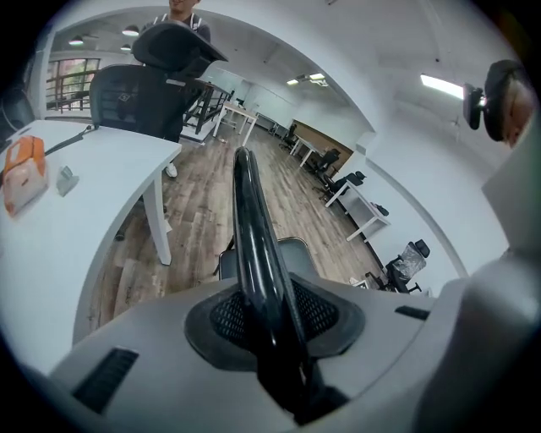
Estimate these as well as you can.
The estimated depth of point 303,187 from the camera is 9 feet.
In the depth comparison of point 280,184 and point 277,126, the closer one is point 280,184.
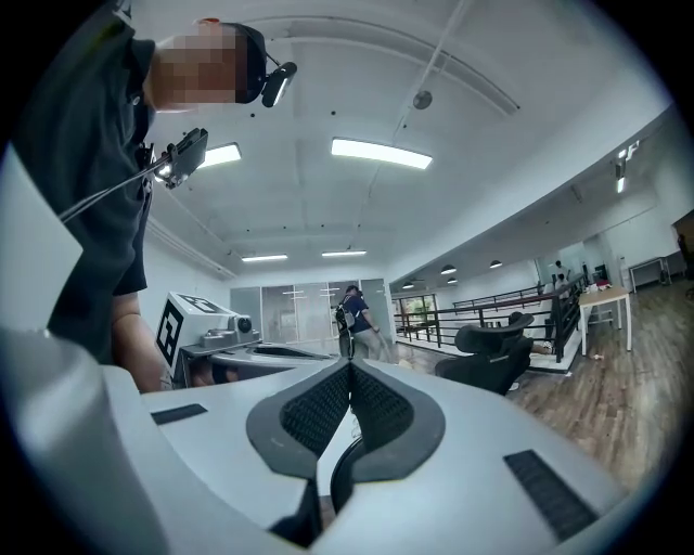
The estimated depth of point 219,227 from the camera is 11 feet.
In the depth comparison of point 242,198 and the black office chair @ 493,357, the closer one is the black office chair @ 493,357.
